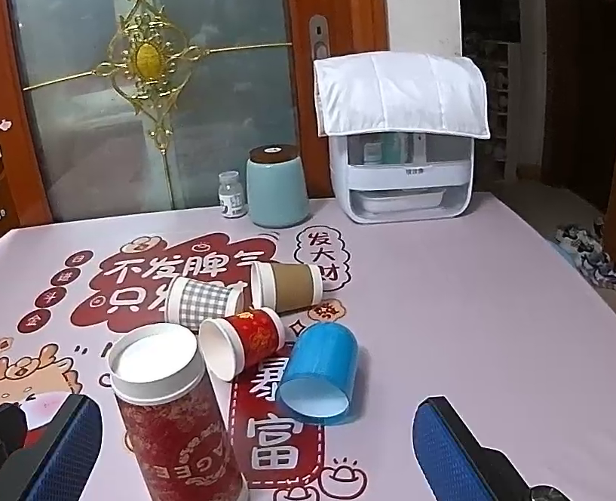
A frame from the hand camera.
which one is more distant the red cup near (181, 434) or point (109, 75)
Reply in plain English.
Point (109, 75), I'd say.

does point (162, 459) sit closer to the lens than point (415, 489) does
yep

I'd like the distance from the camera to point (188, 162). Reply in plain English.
1.011m or so.

